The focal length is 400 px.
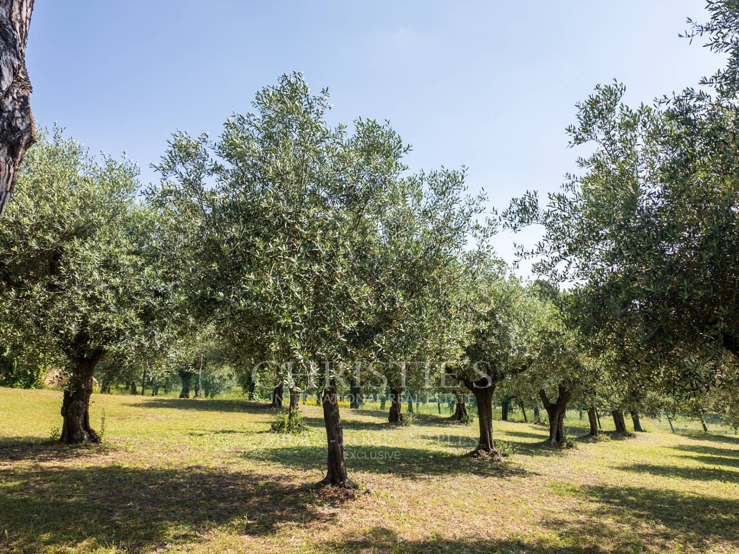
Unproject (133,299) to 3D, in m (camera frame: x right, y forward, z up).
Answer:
(-9.70, 16.62, -0.92)

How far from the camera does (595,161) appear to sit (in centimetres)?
1120

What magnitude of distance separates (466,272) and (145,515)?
13.5m

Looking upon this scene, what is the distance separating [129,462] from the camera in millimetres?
17290

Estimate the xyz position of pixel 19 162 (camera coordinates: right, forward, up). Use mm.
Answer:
(-2850, 3314, 939)

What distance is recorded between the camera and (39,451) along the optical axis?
18.2m

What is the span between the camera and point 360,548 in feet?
32.8

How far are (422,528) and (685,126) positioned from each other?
41.1 ft

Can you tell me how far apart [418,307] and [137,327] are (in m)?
11.5

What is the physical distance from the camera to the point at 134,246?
59.2ft

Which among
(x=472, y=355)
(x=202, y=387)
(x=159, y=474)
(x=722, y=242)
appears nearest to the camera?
(x=722, y=242)

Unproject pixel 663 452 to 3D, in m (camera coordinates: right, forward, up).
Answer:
(25.37, 34.21, -15.19)

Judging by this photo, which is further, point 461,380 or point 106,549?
point 461,380

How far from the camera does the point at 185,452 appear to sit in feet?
66.9

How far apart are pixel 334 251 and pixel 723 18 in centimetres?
1031

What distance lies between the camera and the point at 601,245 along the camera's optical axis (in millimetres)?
10607

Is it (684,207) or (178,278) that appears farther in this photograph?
(178,278)

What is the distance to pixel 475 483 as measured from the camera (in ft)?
56.0

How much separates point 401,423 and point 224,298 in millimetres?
31774

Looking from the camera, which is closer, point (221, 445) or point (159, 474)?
point (159, 474)

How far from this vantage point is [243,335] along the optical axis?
13630 millimetres

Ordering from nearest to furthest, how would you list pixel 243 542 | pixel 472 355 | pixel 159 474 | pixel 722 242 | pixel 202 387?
pixel 722 242
pixel 243 542
pixel 159 474
pixel 472 355
pixel 202 387

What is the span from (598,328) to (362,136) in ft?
30.4
